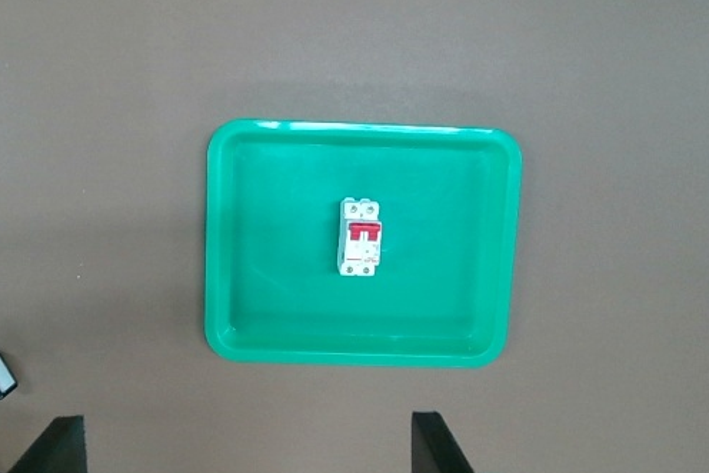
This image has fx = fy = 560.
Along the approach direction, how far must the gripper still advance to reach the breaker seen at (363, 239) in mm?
Approximately 393 mm.

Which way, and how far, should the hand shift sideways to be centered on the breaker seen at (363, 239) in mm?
Best guess: 94 mm to the right.

